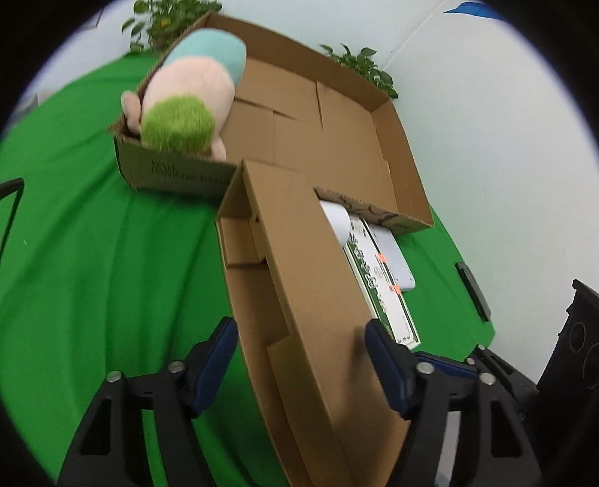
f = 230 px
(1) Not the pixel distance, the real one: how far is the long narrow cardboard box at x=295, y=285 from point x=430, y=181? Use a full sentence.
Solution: The real-world distance between the long narrow cardboard box at x=295, y=285 and point x=430, y=181 is approximately 0.868 meters.
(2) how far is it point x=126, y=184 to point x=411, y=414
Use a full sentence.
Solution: distance from point x=126, y=184 to point x=411, y=414 is roughly 0.276 meters
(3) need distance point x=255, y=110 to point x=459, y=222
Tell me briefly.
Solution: Straight-line distance, point x=255, y=110 to point x=459, y=222: 0.721 meters.
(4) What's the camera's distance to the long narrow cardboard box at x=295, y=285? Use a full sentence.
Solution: From where the picture was taken, the long narrow cardboard box at x=295, y=285 is about 0.121 meters away.
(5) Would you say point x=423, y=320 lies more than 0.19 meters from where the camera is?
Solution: yes
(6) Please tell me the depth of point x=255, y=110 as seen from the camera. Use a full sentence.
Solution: From the viewpoint of this photo, point x=255, y=110 is 0.277 meters away.
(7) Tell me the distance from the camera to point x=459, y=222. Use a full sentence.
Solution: Point x=459, y=222 sits 0.651 meters from the camera.
